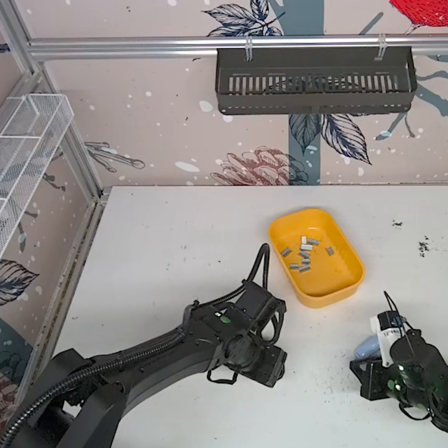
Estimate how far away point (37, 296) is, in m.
1.026
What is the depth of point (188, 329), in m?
0.600
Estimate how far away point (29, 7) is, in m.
0.902
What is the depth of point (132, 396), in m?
0.473
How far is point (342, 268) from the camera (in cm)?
105.9
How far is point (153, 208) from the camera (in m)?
1.211
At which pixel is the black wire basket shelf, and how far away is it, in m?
(266, 84), 1.080 m
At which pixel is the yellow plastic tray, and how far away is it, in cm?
(319, 265), 107.6 cm
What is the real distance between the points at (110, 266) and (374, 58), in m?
0.771
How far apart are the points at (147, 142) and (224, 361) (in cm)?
71.1
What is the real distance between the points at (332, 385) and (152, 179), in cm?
73.9
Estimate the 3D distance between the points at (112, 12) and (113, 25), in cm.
2.4
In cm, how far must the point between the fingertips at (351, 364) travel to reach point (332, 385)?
6.9
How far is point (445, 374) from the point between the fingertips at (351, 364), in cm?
22.8
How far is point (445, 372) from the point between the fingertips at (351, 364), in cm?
22.8
